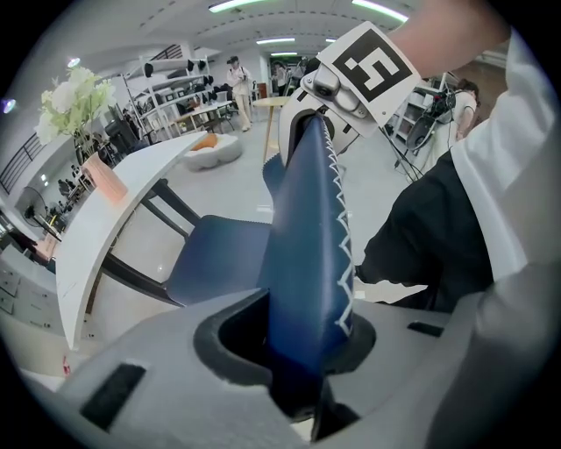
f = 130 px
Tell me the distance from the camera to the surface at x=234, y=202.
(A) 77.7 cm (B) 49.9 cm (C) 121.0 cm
C
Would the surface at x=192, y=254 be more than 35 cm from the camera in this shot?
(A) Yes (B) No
A
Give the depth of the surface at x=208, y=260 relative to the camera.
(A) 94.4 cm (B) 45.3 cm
B
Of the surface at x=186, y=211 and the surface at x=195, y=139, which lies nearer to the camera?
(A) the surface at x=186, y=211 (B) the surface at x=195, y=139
B
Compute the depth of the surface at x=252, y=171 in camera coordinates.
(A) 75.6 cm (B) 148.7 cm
B
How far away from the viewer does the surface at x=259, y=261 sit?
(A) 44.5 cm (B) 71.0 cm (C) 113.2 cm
A
